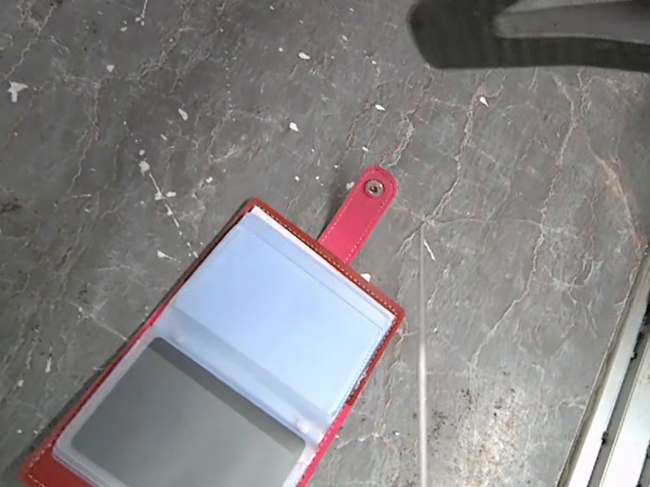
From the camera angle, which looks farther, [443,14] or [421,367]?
[421,367]

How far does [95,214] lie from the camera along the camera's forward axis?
0.33 m

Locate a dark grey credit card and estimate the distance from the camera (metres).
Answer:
[186, 445], 0.290 metres

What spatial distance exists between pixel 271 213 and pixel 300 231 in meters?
0.02

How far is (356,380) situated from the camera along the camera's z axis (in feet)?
1.04

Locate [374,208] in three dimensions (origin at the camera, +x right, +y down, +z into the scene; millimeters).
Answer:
(30, -19, 343)

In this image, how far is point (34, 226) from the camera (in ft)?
1.06

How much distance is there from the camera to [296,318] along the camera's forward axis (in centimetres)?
32.2

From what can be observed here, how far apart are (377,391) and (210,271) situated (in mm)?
104

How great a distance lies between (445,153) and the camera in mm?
392

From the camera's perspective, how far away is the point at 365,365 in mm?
323

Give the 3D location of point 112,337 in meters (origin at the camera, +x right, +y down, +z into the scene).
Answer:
(-0.096, 0.041, 0.313)

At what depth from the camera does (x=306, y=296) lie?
1.076 feet

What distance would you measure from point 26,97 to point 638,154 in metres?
0.40

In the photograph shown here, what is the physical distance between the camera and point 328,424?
1.011 feet

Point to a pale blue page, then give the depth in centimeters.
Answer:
[282,304], 32.3 centimeters

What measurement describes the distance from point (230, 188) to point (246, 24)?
108 millimetres

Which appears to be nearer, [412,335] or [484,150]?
[412,335]

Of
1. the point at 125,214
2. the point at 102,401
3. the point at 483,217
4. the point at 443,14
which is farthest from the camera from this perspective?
the point at 483,217
